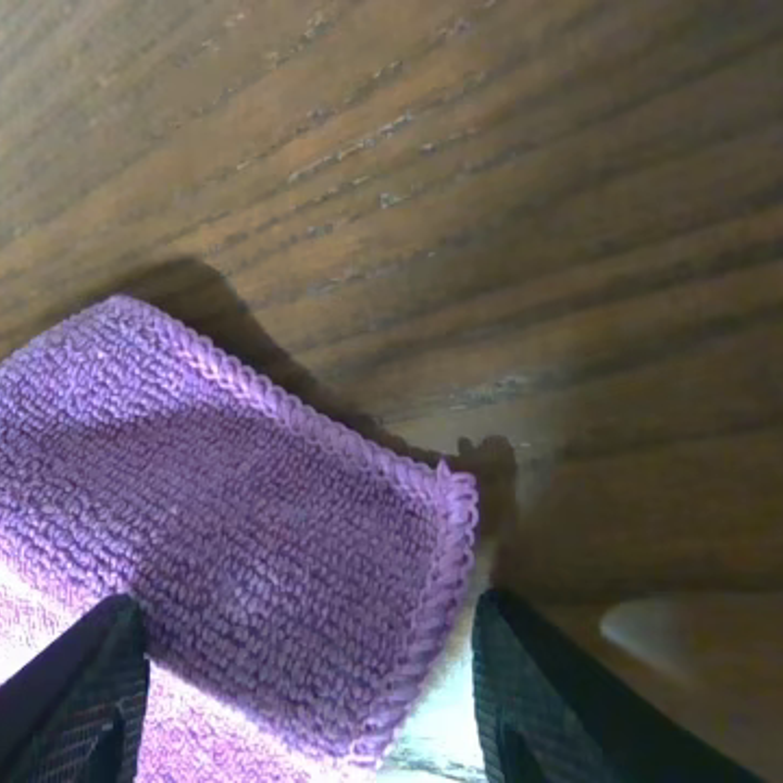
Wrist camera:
1. To tow the purple cloth located at (120, 470) toward the nearer side edge of the picture, do you pull it right?
A: yes
B: no
B: no
2. Which way, right or left, should the robot turn its wrist to bring the purple cloth located at (120, 470) to the middle of the picture?
A: left
B: right
A: left
